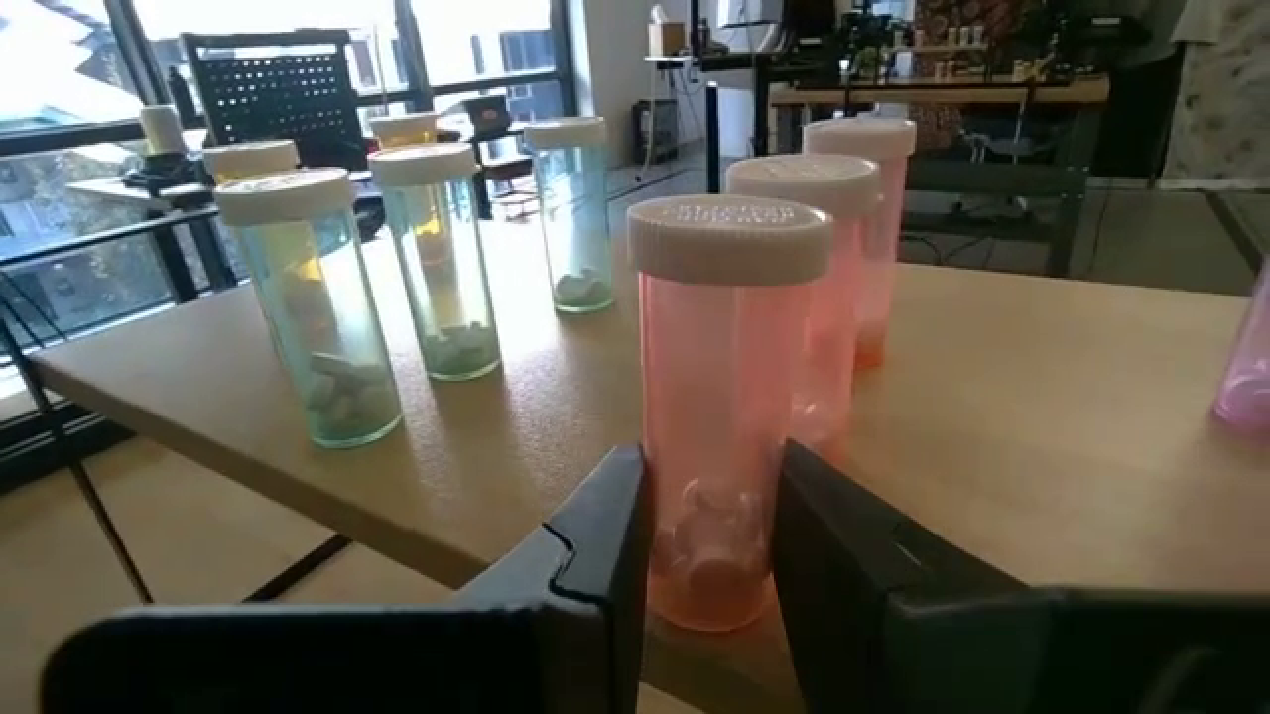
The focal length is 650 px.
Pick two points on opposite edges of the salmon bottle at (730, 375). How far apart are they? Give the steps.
Real size ~ 6.3 cm
Edge pixels: (730, 195), (730, 627)
Size in the image = 627 - 195 = 432 px
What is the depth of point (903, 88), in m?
2.624
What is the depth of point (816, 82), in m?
2.973
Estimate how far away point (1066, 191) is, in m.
2.509
